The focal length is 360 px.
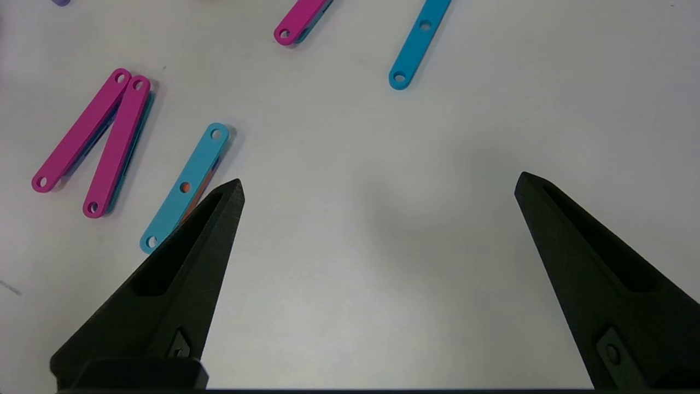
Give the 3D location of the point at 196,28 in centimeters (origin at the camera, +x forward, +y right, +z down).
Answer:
(32.6, -14.5, -15.9)

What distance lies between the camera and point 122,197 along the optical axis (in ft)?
1.00

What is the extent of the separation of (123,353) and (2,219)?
366 millimetres

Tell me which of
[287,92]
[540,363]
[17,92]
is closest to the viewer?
[540,363]

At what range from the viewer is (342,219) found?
10.86 inches

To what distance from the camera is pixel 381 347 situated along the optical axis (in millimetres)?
254

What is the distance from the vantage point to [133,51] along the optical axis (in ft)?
1.08

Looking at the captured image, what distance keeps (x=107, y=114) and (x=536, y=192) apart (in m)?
0.35

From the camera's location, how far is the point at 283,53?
309 millimetres

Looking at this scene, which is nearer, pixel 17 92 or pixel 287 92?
pixel 287 92

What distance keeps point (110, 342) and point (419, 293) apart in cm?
21.6

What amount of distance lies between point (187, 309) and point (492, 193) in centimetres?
23.3

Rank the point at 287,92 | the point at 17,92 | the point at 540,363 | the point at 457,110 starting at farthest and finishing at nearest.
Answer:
1. the point at 17,92
2. the point at 287,92
3. the point at 457,110
4. the point at 540,363

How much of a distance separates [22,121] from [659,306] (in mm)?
465

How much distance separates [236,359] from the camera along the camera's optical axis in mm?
266

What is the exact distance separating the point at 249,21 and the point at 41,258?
27.4 centimetres

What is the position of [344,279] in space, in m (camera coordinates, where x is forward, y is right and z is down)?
(0.267, -0.006, 0.058)

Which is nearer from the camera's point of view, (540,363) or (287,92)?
(540,363)

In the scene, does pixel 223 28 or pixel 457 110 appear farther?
pixel 223 28

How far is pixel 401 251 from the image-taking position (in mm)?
266

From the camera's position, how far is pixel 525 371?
240mm

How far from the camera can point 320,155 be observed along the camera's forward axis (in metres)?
0.29

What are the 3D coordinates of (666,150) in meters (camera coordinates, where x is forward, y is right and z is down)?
(0.256, 0.227, -0.037)
